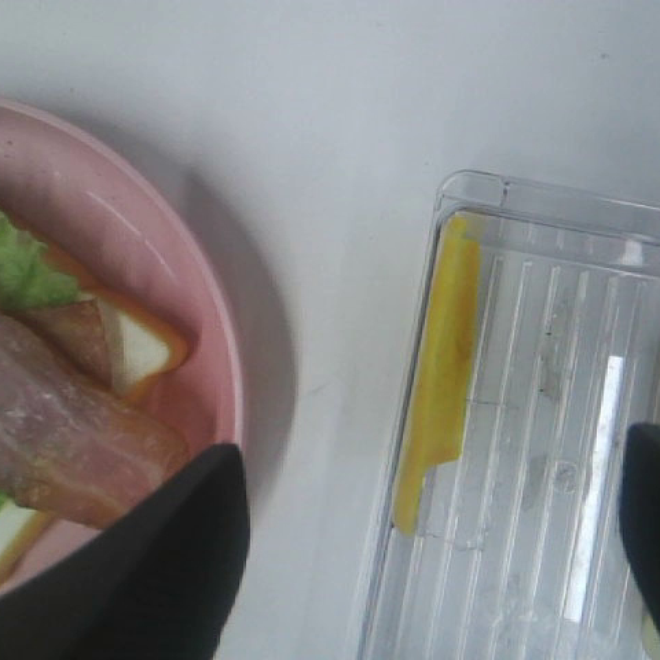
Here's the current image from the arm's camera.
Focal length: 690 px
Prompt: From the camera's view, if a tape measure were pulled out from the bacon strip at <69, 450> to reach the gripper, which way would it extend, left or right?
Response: right

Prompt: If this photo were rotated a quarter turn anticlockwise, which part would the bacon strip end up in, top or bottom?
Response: bottom

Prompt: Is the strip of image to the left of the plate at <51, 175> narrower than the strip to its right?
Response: yes

